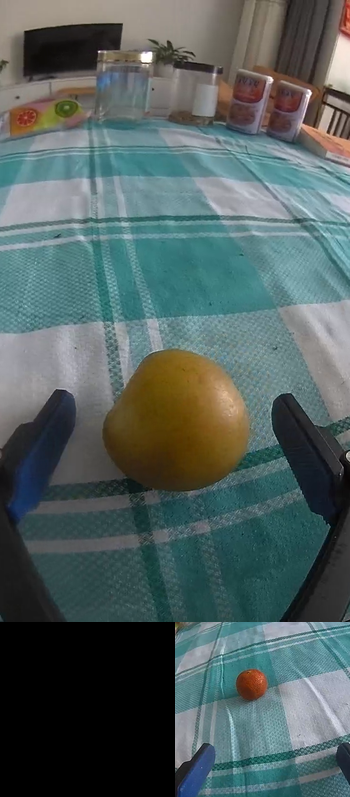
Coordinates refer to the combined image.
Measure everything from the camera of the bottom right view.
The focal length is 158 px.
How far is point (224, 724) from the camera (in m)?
0.151
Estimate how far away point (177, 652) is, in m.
0.315
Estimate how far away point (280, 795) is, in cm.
10.0
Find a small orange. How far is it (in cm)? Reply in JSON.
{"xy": [251, 684], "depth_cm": 14.9}
